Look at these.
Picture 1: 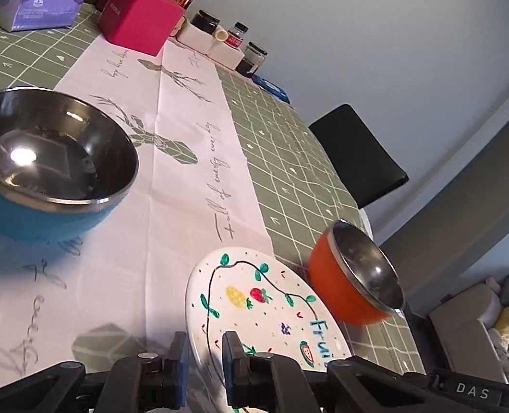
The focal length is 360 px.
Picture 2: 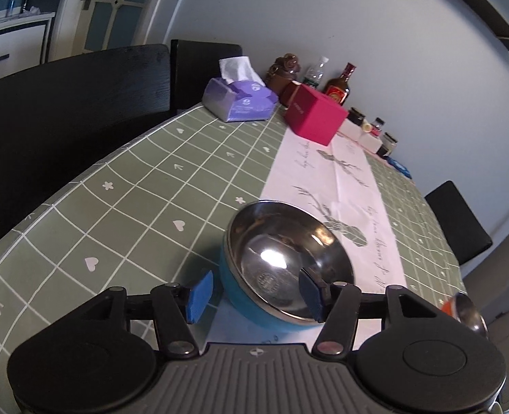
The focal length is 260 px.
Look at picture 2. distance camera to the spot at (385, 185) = 69.5 centimetres
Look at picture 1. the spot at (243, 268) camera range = 21.8 centimetres
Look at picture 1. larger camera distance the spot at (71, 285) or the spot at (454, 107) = the spot at (454, 107)
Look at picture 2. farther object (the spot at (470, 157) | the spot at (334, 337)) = the spot at (470, 157)
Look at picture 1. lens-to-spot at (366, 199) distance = 75.5 centimetres
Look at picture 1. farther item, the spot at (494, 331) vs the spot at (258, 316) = the spot at (494, 331)
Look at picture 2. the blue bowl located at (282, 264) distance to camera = 24.5 centimetres
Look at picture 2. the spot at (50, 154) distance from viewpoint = 22.4 centimetres
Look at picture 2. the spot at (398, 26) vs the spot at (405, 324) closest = the spot at (405, 324)
